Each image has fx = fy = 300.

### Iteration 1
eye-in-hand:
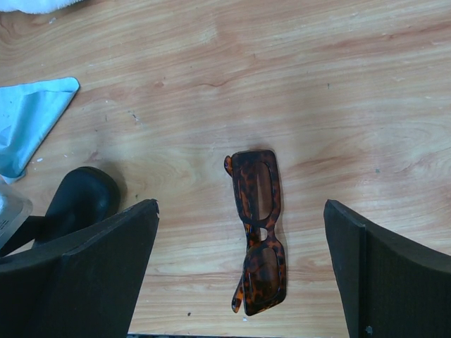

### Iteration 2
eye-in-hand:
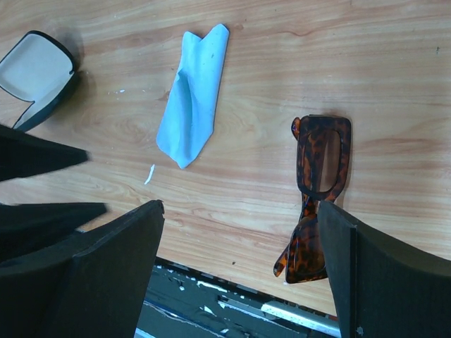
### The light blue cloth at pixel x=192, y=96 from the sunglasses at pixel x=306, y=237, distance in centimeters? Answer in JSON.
{"result_cm": 17.8}

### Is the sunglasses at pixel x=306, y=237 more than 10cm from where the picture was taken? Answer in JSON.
{"result": true}

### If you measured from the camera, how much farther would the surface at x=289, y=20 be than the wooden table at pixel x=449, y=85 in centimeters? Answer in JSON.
{"result_cm": 5.4}

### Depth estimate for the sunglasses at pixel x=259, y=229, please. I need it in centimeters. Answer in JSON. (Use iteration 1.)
{"result_cm": 25.9}


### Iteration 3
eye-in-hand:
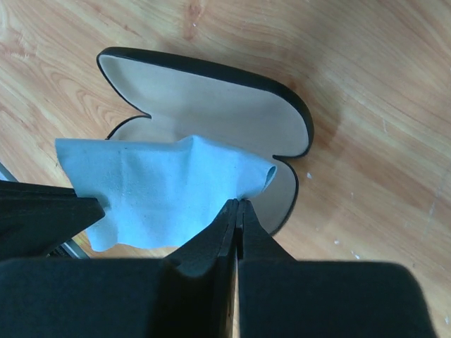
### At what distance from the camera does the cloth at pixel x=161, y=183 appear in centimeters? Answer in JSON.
{"result_cm": 16.1}

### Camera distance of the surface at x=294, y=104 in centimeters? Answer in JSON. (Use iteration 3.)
{"result_cm": 15.9}

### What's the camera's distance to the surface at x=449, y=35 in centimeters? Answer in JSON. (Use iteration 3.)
{"result_cm": 13.9}


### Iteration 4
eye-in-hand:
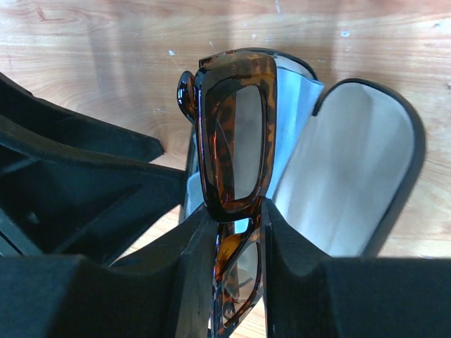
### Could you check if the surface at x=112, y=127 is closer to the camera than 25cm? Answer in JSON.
{"result": true}

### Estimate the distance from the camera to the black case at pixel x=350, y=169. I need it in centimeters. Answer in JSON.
{"result_cm": 16.2}

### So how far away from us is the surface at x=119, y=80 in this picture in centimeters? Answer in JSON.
{"result_cm": 21.9}

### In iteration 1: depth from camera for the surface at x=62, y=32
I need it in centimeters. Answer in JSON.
{"result_cm": 32.9}

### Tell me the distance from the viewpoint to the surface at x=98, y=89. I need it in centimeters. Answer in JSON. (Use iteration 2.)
{"result_cm": 40.4}

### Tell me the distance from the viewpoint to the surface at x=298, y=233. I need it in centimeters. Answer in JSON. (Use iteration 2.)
{"result_cm": 24.4}

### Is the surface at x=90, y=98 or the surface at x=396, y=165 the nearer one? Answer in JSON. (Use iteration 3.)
{"result": "surface at x=396, y=165"}

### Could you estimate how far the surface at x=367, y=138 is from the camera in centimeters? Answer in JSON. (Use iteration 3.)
{"result_cm": 17.1}

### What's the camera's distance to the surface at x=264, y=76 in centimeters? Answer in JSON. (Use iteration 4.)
{"result_cm": 11.5}

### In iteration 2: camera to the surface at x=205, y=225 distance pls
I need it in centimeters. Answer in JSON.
{"result_cm": 34.4}

